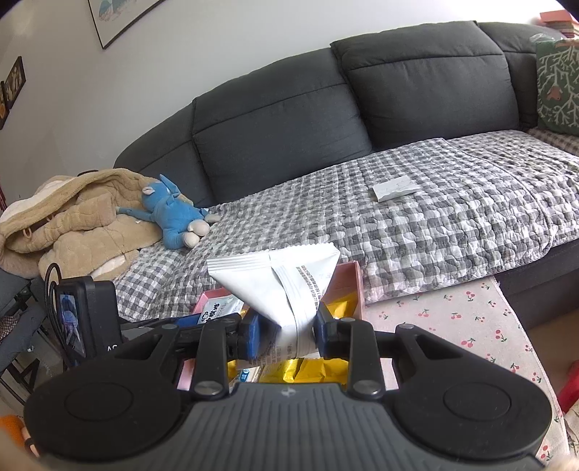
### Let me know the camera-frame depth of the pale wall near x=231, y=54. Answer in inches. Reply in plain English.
The pale wall near x=231, y=54 sits about 35.6 in away.

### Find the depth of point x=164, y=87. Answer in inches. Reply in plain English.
Looks like 39.6 in.

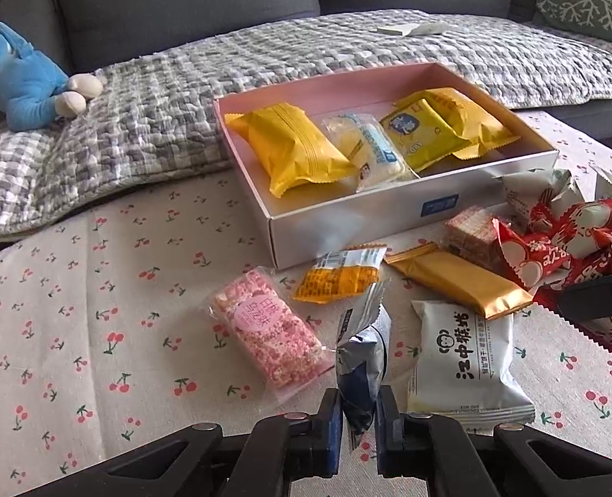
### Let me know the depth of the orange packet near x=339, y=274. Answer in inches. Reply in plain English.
The orange packet near x=339, y=274 sits about 9.6 in away.

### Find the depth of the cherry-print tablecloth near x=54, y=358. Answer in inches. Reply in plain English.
Looks like 9.7 in.

